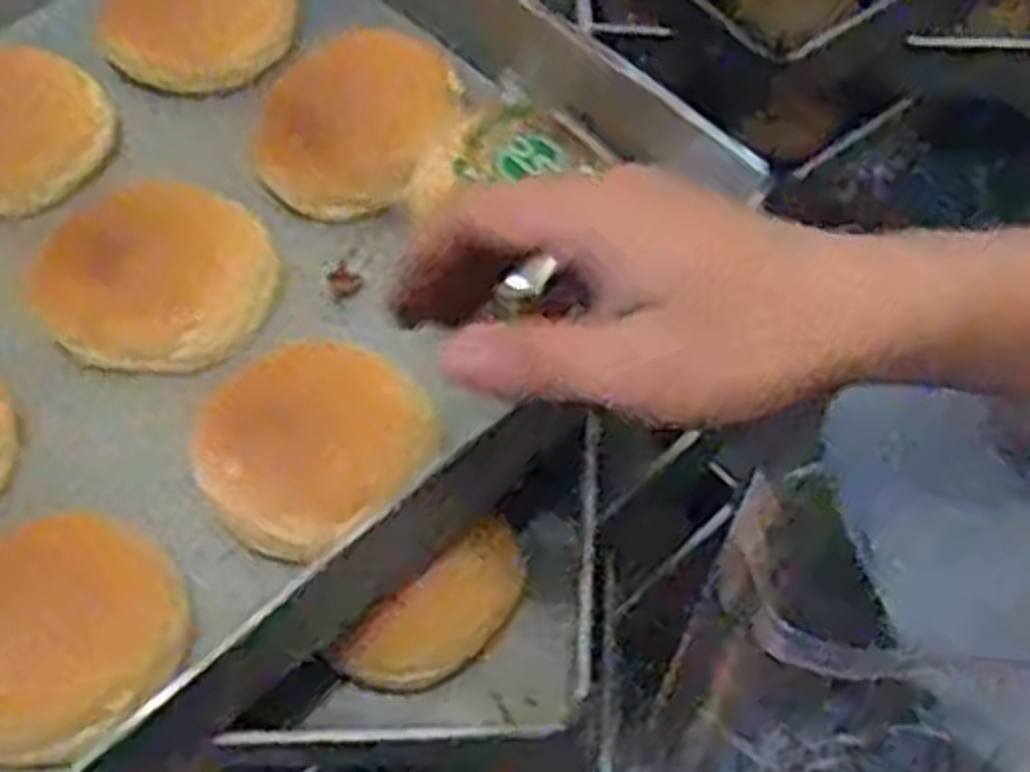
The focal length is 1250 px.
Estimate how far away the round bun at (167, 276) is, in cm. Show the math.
Edge pixels: (26, 276), (281, 276)
Physical size ≈ 11.7 cm
Size in the image = 281 − 26 = 255 px
Distance from the camera = focal length × physical size / size in the image = 1250 × 11.7 / 255 = 57.4 cm
